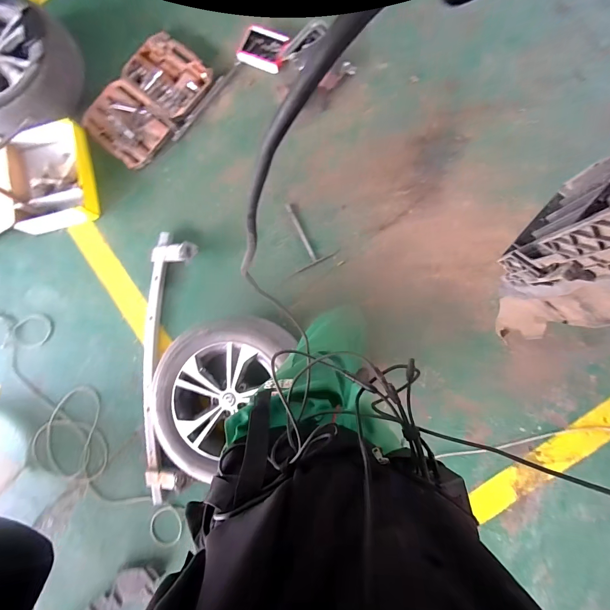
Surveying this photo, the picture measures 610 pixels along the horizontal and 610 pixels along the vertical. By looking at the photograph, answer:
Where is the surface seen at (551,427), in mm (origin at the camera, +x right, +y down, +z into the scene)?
(945, 471, 1240)

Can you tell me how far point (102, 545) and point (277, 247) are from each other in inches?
55.91

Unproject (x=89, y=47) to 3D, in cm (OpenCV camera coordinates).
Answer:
(-94.5, -112.7, 141.8)

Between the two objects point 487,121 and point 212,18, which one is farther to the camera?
point 212,18

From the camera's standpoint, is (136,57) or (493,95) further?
(136,57)

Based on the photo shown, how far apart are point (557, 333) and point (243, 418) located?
1.306m

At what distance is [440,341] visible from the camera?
1319 mm

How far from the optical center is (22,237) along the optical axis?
144.9cm

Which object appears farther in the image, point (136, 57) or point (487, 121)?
point (136, 57)

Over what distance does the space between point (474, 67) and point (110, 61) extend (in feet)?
5.209

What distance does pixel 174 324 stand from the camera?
1.426 meters

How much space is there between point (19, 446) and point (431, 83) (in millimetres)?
2293

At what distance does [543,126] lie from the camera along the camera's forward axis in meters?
1.225

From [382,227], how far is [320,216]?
26.7cm

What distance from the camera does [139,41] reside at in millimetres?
1488

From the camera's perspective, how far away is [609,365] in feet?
4.061

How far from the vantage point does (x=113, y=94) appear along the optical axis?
4.861 ft

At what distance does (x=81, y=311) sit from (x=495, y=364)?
1.771 m

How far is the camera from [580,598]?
3.923 ft

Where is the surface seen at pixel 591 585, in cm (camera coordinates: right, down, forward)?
(106.3, 104.2, 120.1)

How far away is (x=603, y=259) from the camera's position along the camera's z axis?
0.937ft
